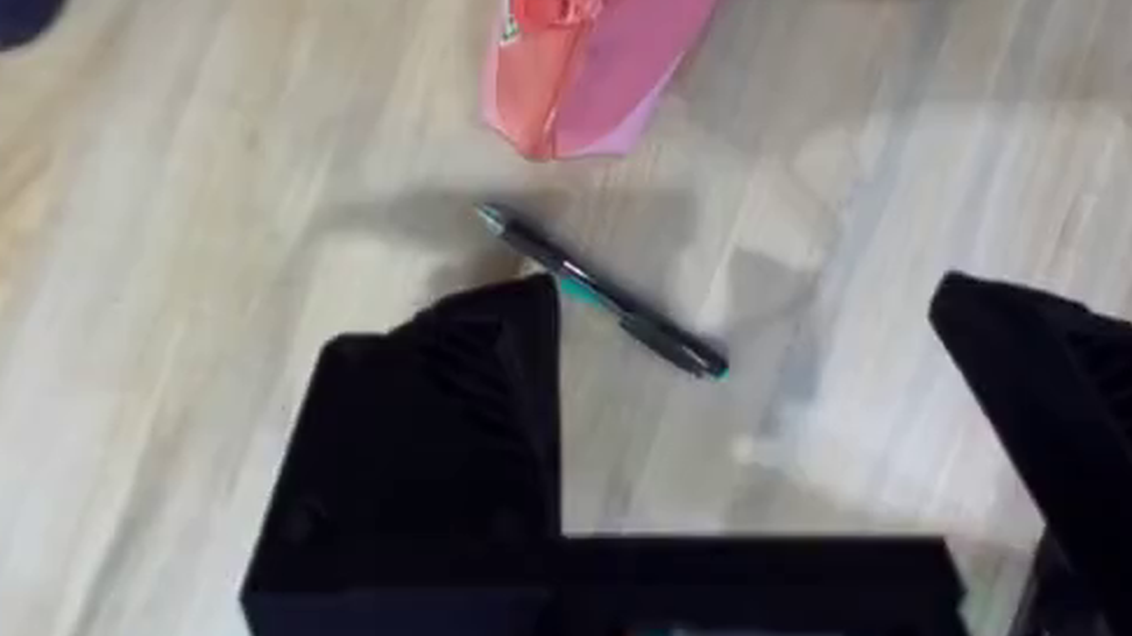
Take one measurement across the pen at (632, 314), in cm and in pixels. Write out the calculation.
Real size ~ 14.3 cm
Opposite edges: (479, 209), (722, 377)
Apparent size = sqrt((722 - 479)**2 + (377 - 209)**2) = 295 px
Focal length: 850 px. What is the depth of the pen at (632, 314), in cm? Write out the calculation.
Depth = focal length * real size / apparent size = 850 * 14.3 / 295 = 41.2 cm
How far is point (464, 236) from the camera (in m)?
0.419
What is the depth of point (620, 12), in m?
0.338
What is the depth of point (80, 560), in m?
0.405
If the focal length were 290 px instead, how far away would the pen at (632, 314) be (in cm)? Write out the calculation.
Depth = focal length * real size / apparent size = 290 * 14.3 / 295 = 14.1 cm
